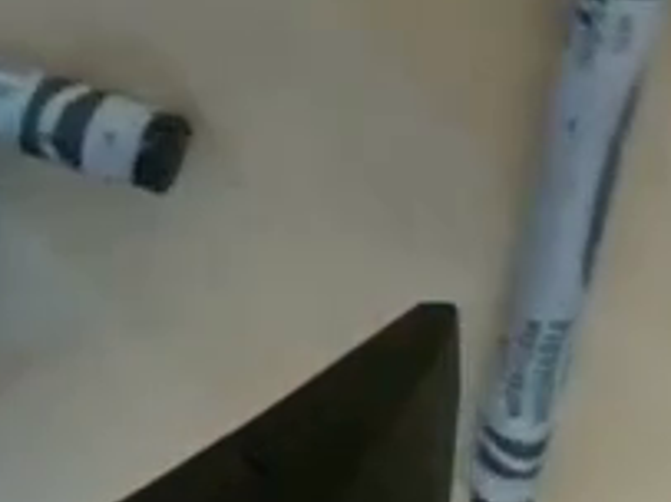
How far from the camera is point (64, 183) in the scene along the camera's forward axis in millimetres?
127

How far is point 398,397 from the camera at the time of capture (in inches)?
3.21

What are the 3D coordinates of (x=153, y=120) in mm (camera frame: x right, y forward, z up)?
(-18, 114, 13)

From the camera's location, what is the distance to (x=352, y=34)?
10.8 cm

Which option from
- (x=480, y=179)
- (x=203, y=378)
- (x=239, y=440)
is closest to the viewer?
(x=239, y=440)

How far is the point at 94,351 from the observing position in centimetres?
13.9

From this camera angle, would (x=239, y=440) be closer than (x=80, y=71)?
Yes

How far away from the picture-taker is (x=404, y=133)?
113mm

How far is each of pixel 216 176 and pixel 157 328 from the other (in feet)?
0.076

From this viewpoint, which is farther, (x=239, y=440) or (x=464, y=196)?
(x=464, y=196)

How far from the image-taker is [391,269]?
0.122 meters

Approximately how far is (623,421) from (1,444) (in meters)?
0.079

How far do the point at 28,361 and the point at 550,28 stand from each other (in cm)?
7.8

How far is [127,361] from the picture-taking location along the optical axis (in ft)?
0.454

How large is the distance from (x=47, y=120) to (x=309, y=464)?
5.6 cm

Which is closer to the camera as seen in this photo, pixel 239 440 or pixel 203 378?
pixel 239 440

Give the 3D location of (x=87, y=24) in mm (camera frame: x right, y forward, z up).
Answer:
(-24, 115, 23)

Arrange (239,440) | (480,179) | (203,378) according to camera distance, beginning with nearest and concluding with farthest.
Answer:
1. (239,440)
2. (480,179)
3. (203,378)

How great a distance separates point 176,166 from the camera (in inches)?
4.62

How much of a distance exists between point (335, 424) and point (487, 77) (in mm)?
44

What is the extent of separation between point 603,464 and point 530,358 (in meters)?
0.020

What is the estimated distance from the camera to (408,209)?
0.117 meters

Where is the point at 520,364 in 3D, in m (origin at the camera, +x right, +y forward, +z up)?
(0.021, 0.122, -0.013)
